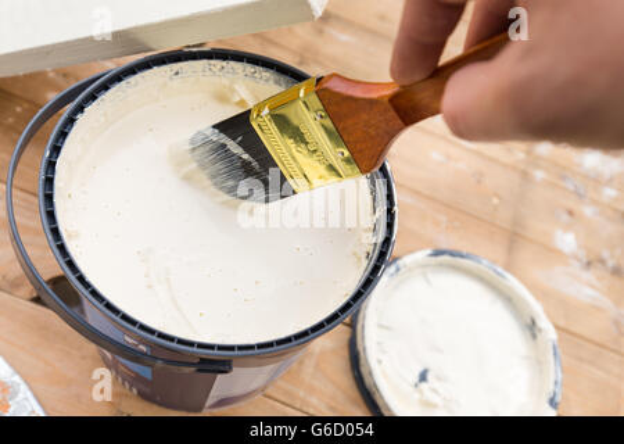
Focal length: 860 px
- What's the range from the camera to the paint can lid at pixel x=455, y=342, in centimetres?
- about 69.1cm
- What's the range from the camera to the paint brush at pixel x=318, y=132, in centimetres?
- about 48.8cm
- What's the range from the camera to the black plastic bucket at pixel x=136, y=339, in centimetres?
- about 49.0cm
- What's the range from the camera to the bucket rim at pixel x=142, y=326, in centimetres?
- about 48.1cm
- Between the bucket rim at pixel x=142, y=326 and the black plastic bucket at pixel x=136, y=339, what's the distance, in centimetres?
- about 1.3cm
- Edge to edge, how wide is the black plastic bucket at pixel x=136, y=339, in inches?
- about 8.0in
